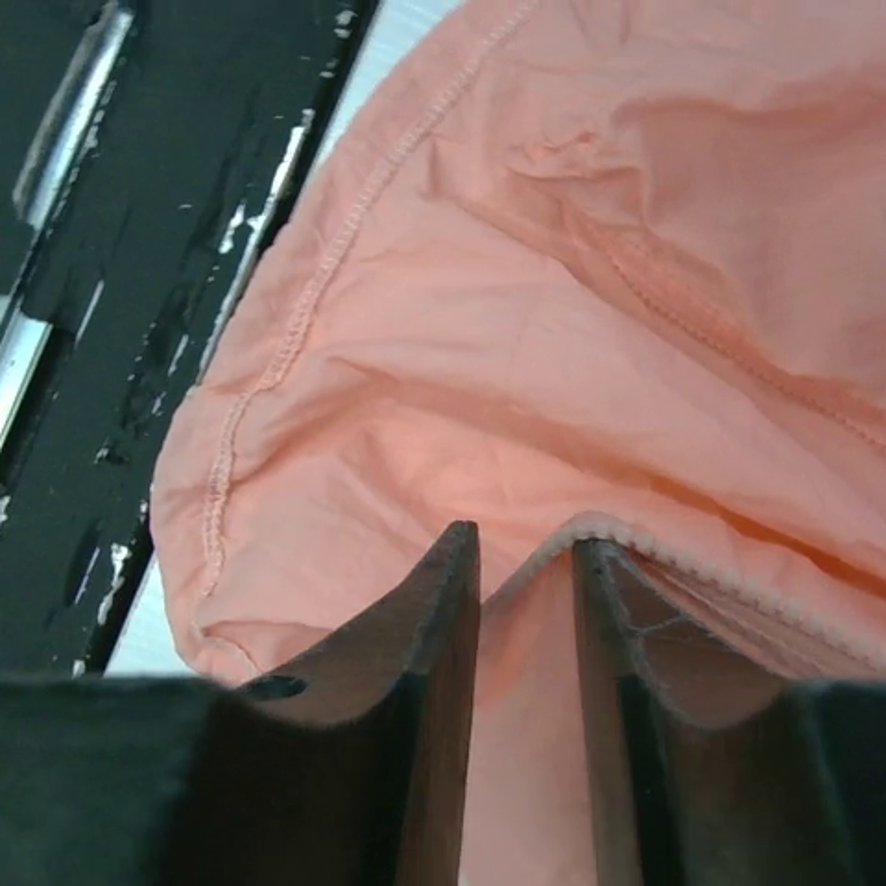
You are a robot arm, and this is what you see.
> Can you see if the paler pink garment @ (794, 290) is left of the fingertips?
nope
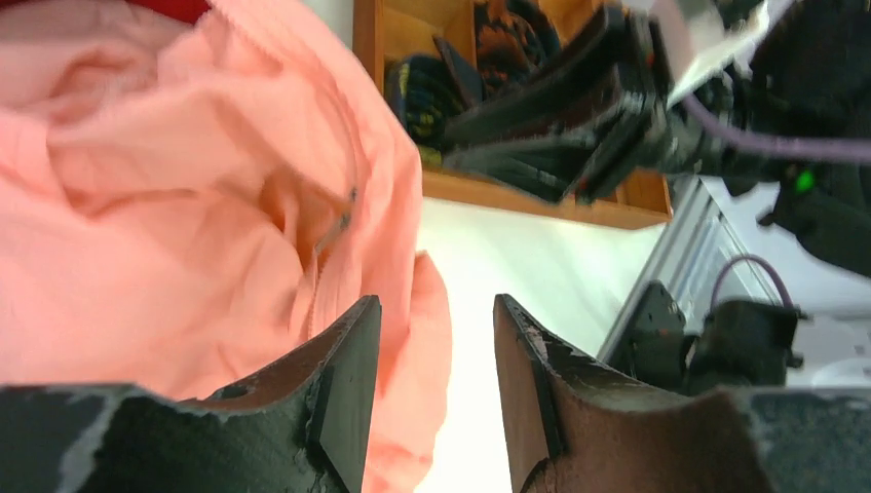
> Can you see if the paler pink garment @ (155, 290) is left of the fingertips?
yep
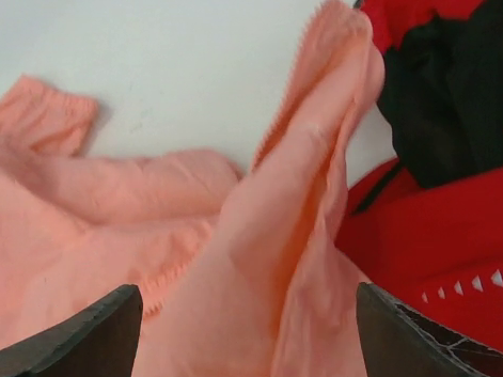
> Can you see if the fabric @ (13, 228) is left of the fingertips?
yep
